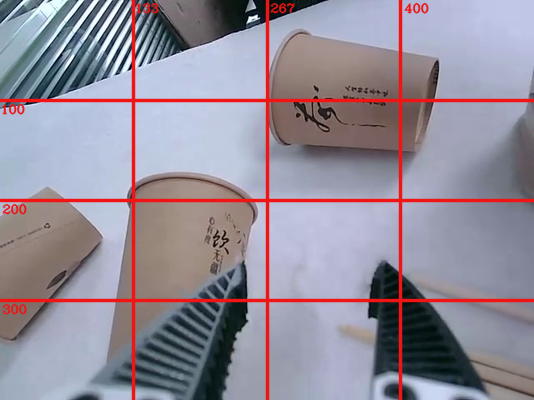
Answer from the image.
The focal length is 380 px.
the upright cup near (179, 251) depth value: 16.9 centimetres
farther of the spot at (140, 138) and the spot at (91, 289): the spot at (140, 138)
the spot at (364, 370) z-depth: 17.1 centimetres
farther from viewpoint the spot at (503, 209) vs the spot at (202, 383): the spot at (503, 209)
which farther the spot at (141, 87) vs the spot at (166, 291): the spot at (141, 87)
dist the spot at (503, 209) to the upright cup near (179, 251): 16.2 centimetres
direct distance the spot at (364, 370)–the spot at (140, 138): 31.7 centimetres
